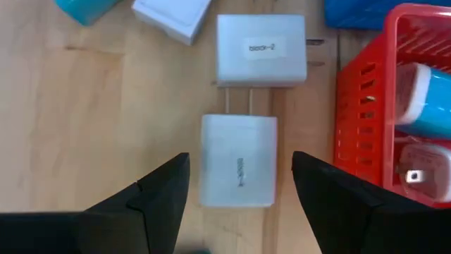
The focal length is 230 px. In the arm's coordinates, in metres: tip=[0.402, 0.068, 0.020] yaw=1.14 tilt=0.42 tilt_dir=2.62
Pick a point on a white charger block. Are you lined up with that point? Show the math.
White charger block: pixel (262, 59)
Where the gripper would land: (245, 163)
Offset right in the image ≈ 0.009 m
Offset up in the image ≈ 0.053 m
Image right, in the arm's axes = (cos(yaw), sin(yaw)) = (cos(1.14), sin(1.14)) = (0.418, 0.909)
Image up, in the arm's axes = (-sin(yaw), cos(yaw)) = (-0.909, 0.418)
Move = offset right × image right + offset up × image up = 0.009 × (0.418, 0.909) + 0.053 × (-0.909, 0.418) = (-0.044, 0.030) m
Goal = tip + move = (0.402, 0.068) + (-0.044, 0.030) = (0.358, 0.098) m
Length of the move = √((-0.044)² + 0.030²) = 0.053 m
Lined up (within 0.02 m)? 0.053 ≥ 0.02, so no
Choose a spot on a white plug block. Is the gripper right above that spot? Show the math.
White plug block: pixel (176, 15)
Where the gripper would land: (245, 163)
Offset right in the image ≈ -0.035 m
Offset up in the image ≈ 0.077 m
Image right, in the arm's axes = (cos(yaw), sin(yaw)) = (cos(1.14), sin(1.14)) = (0.418, 0.909)
Image up, in the arm's axes = (-sin(yaw), cos(yaw)) = (-0.909, 0.418)
Move = offset right × image right + offset up × image up = -0.035 × (0.418, 0.909) + 0.077 × (-0.909, 0.418) = (-0.085, 0.000) m
Goal = tip + move = (0.402, 0.068) + (-0.085, 0.000) = (0.317, 0.068) m
Length of the move = √((-0.085)² + 0.000²) = 0.085 m
Lined up (within 0.02 m)? 0.085 ≥ 0.02, so no
